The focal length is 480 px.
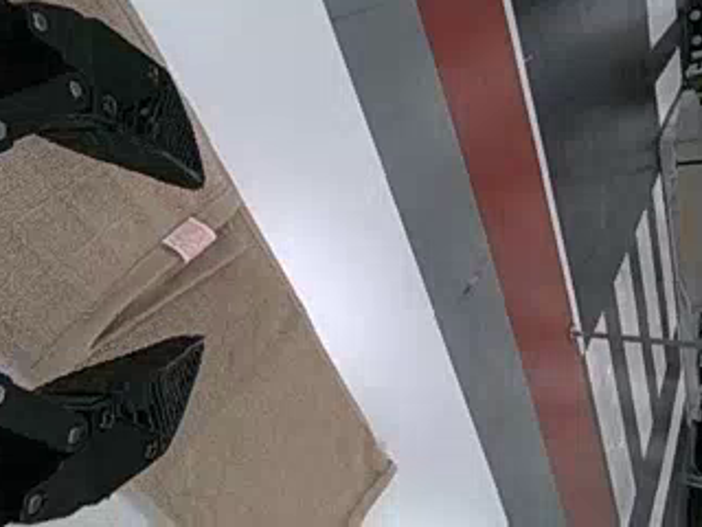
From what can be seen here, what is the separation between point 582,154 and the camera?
3346mm

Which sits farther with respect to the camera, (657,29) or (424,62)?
(657,29)

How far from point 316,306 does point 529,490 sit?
2788mm

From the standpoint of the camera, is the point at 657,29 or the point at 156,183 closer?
the point at 156,183

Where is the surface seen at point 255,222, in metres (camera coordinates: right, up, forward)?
(-0.074, 0.032, 0.374)

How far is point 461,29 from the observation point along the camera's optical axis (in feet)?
7.04

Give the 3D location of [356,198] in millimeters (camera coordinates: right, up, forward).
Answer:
(6, 63, 460)

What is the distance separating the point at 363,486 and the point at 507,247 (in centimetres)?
220.1

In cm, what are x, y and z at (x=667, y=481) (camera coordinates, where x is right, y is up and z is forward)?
(356.8, -246.1, 514.5)

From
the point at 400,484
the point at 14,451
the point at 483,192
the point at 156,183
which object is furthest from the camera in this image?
the point at 483,192

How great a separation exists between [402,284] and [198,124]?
26.7 centimetres

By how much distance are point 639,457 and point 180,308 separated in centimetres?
515.7

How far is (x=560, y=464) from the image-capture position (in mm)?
3014

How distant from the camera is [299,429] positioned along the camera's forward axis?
39.8cm

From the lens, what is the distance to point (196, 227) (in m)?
0.33

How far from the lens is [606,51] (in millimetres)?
3806

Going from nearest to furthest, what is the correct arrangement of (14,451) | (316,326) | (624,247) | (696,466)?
(14,451), (316,326), (624,247), (696,466)

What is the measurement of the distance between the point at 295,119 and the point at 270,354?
0.20 metres

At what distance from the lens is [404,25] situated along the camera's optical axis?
6.018ft

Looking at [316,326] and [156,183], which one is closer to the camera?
[156,183]

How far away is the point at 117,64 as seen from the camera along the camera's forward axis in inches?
5.78

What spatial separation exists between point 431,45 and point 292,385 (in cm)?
191.0

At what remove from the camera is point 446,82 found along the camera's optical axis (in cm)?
204.8
